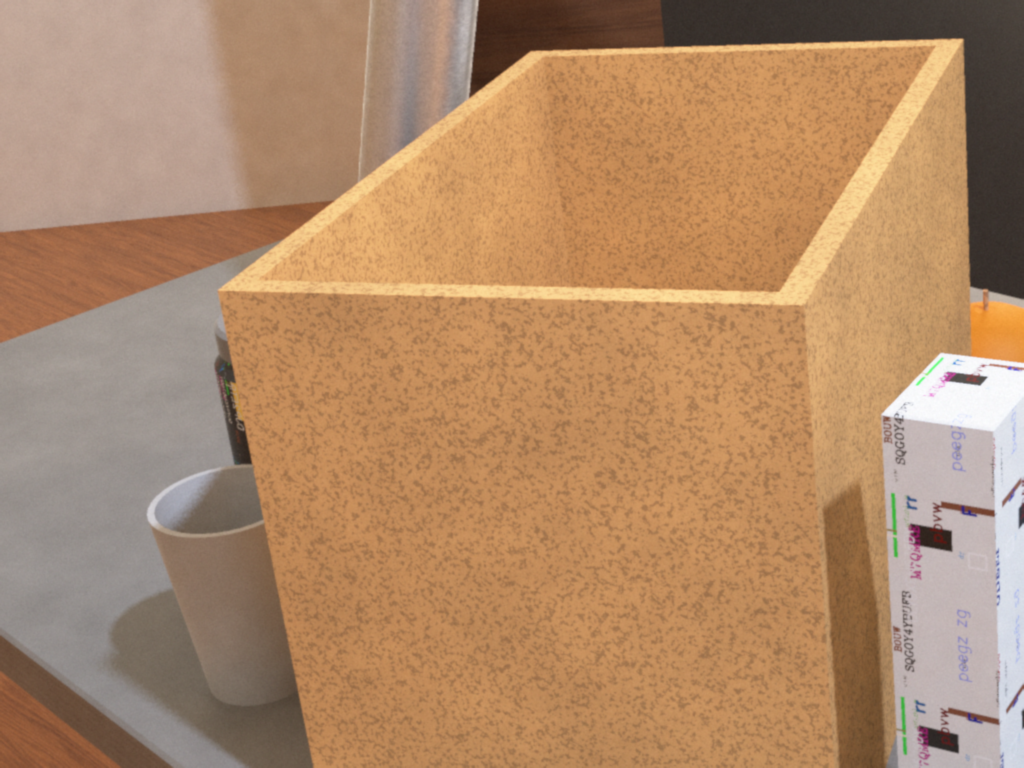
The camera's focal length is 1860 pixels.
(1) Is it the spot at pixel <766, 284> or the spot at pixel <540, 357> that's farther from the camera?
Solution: the spot at pixel <766, 284>
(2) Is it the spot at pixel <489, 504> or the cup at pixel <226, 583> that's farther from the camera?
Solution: the cup at pixel <226, 583>
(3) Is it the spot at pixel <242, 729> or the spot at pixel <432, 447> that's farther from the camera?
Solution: the spot at pixel <242, 729>
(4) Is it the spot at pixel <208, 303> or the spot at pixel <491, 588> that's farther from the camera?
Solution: the spot at pixel <208, 303>
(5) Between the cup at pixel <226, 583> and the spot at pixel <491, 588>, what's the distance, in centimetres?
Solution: around 16.8 cm
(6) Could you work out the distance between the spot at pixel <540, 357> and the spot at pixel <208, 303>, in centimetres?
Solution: around 70.5 cm
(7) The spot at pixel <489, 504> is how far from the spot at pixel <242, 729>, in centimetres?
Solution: around 21.7 cm
